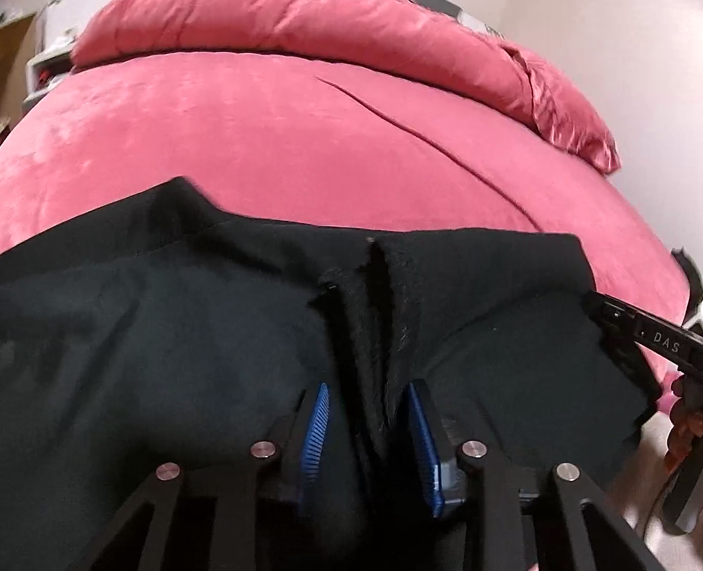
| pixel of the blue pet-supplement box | not in frame |
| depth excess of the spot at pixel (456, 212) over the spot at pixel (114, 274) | 16.2 centimeters |
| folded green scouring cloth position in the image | no folded green scouring cloth in view |
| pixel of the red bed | (279, 138) |
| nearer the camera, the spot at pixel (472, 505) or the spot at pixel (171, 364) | the spot at pixel (472, 505) |
